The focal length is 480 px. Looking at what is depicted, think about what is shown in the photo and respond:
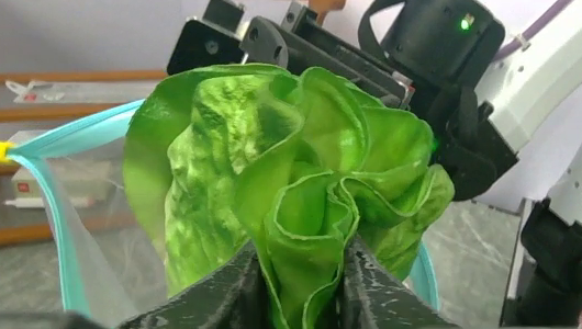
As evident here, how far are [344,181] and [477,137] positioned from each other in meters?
0.229

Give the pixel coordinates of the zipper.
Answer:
(63, 139)

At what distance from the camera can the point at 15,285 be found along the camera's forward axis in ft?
1.759

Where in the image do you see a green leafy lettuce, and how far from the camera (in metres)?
(293,161), 0.136 metres

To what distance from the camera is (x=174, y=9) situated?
93.6 cm

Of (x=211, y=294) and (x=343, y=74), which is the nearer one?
(x=211, y=294)

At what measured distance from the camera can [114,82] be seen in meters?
0.667

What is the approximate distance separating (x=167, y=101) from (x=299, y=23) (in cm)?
12.3

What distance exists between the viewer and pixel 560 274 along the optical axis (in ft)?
1.468

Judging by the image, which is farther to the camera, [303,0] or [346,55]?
[303,0]

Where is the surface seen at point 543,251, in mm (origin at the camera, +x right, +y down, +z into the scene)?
(261, 90, 467)

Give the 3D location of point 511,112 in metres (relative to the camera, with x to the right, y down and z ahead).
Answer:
(0.159, -0.038, 0.331)

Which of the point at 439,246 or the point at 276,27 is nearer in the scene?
the point at 276,27

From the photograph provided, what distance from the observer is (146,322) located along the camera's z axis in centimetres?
7.5

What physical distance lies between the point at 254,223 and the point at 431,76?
22.7 centimetres

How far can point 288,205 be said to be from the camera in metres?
0.122

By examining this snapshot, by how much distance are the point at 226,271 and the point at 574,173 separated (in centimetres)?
44.4

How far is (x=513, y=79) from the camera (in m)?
0.333

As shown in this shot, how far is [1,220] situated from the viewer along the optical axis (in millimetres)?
612
